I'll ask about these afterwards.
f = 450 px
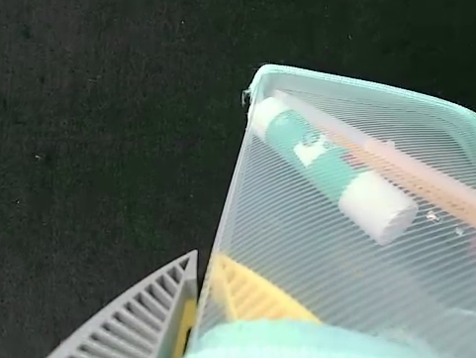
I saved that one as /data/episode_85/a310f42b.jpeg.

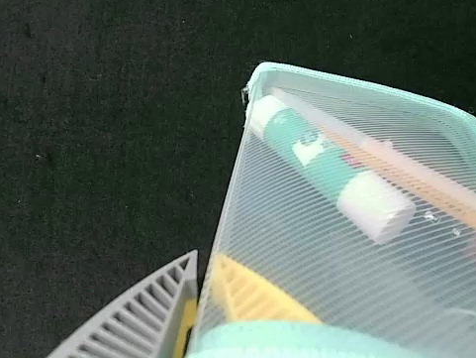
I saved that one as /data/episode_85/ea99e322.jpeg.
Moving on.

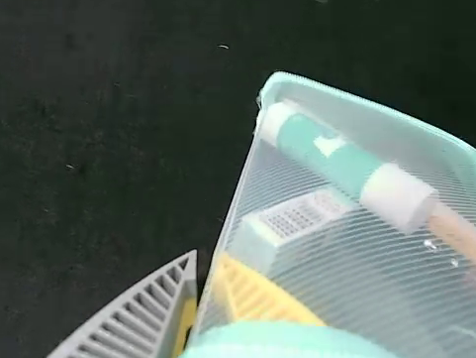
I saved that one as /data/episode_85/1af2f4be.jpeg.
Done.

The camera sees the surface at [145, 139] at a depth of 255 millimetres.
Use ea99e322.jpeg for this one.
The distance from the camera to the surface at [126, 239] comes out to 248 millimetres.
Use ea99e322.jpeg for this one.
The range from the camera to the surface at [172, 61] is 249 millimetres.
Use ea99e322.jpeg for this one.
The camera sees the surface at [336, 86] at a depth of 251 millimetres.
